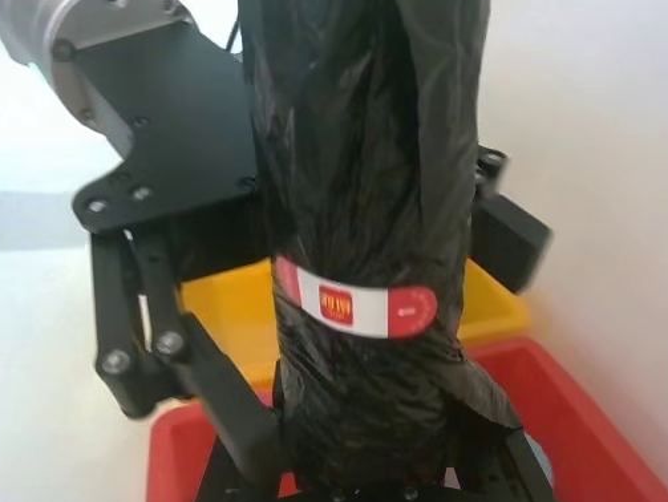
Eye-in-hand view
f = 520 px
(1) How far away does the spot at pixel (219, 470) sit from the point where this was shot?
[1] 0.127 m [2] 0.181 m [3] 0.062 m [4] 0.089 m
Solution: 1
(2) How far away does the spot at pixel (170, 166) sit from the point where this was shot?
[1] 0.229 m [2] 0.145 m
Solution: 2
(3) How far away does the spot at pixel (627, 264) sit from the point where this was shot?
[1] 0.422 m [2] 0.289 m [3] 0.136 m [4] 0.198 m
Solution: 2
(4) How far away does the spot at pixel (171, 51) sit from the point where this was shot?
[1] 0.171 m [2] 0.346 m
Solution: 1
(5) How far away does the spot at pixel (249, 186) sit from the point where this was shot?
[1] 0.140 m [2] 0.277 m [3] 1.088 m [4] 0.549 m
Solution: 1
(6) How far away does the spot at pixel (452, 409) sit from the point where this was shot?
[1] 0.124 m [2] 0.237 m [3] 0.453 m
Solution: 1
